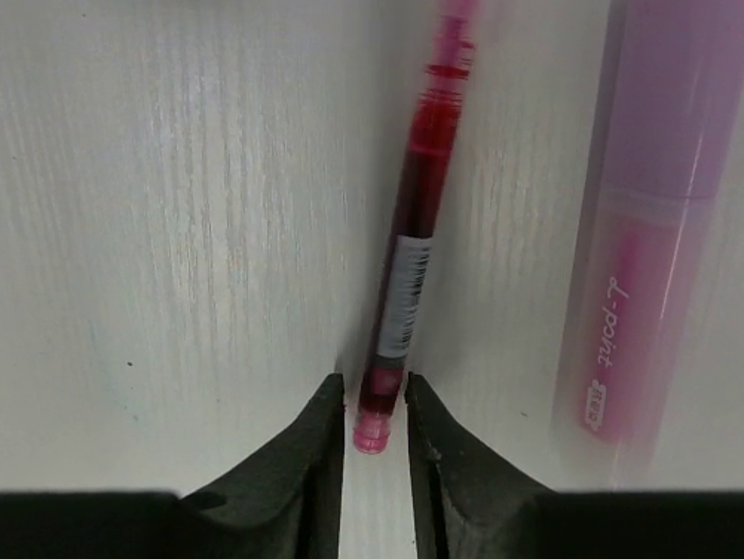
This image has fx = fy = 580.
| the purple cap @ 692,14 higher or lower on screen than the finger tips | Higher. |
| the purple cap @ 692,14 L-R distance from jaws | Right: 5.6 cm. |
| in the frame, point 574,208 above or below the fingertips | Above. |
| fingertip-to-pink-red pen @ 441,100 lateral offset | Right: 1.5 cm. |
